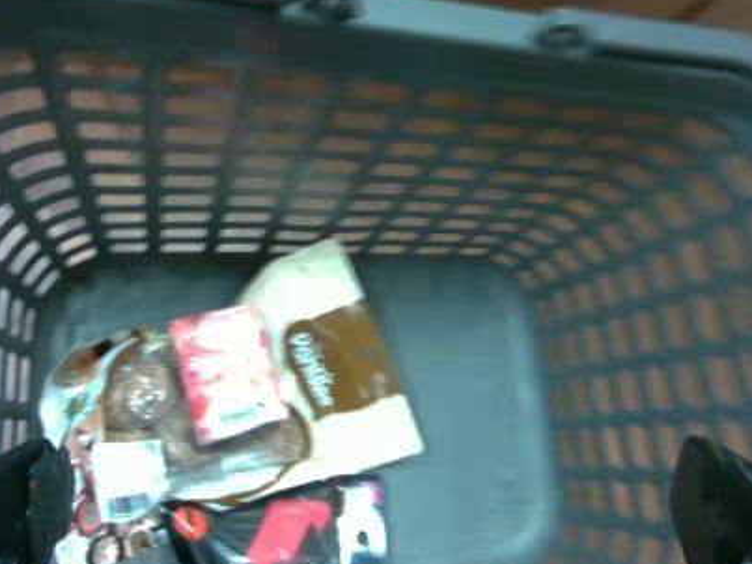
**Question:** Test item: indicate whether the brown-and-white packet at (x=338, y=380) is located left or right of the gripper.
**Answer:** left

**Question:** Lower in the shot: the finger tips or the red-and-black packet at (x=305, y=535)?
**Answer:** the red-and-black packet at (x=305, y=535)

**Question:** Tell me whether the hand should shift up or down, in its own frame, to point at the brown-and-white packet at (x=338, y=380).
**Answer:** down

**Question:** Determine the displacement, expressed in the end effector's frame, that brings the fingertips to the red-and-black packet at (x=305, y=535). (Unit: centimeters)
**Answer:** 3.9 cm to the left, then 24.3 cm down, then 18.6 cm forward

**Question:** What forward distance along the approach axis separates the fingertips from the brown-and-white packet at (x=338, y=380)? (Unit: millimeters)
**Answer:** 250 mm

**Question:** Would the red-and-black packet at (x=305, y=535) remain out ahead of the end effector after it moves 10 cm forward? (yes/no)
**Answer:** yes

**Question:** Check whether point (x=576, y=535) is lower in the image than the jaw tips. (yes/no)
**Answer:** yes

